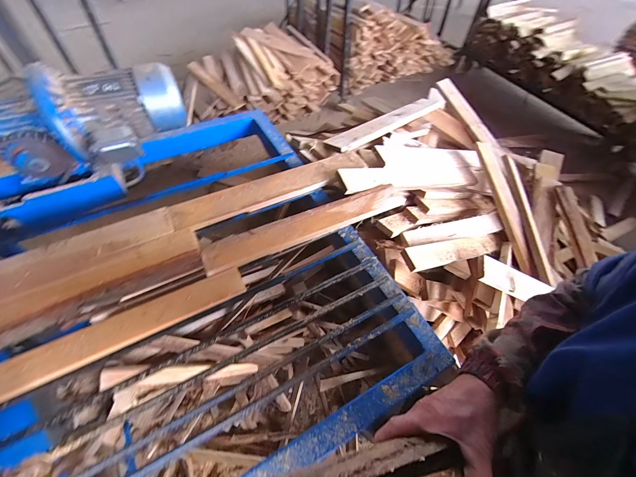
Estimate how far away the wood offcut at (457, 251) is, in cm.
72.8
